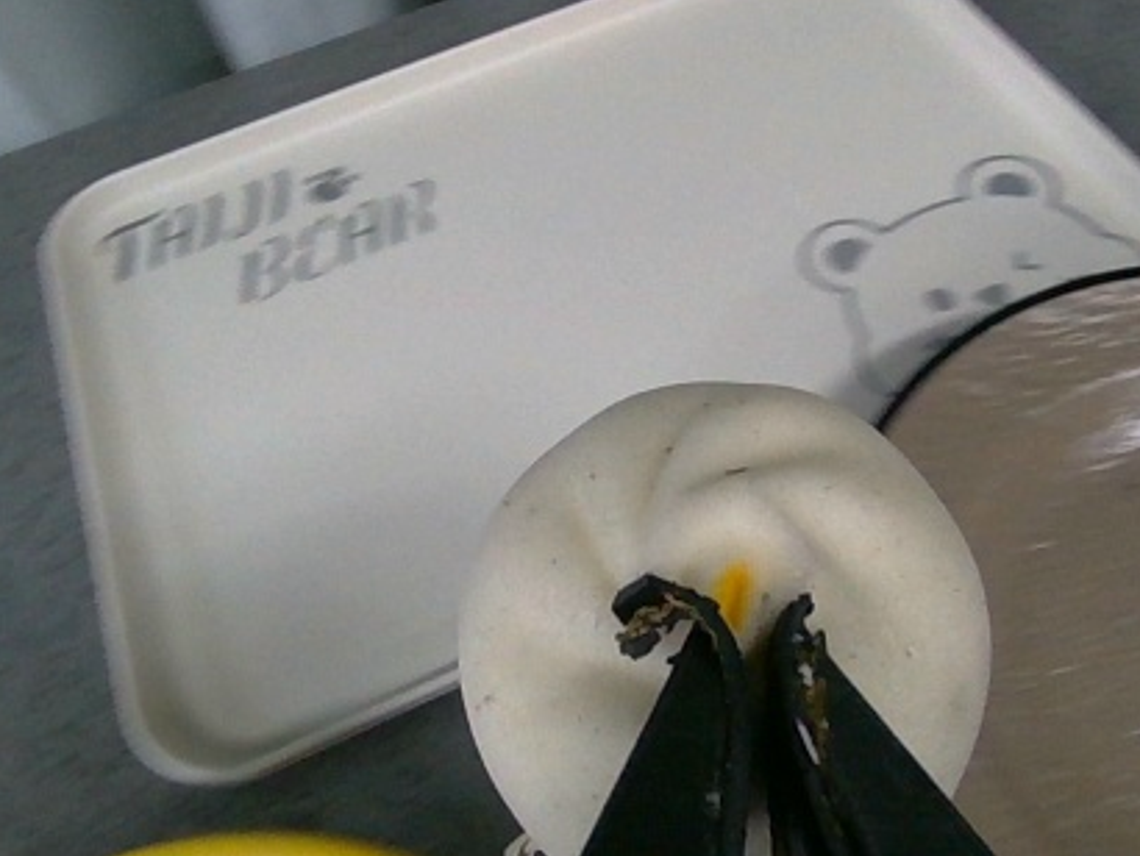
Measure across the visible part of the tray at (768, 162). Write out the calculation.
Real size ≈ 38.5 cm
Edge pixels: (87, 519), (1055, 83)
Size in pixels = √((1055 − 87)² + (519 − 83)²) = 1062 px
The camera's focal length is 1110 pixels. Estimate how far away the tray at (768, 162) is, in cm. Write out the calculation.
Distance = focal length × real size ÷ size in pixels = 1110 × 38.5 ÷ 1062 = 40.2 cm
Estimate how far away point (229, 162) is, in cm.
46.5
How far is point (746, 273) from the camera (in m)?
0.406
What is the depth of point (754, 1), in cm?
50.3
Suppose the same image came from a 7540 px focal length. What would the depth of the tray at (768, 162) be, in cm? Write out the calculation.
Distance = focal length × real size ÷ size in pixels = 7540 × 38.5 ÷ 1062 = 273.3 cm
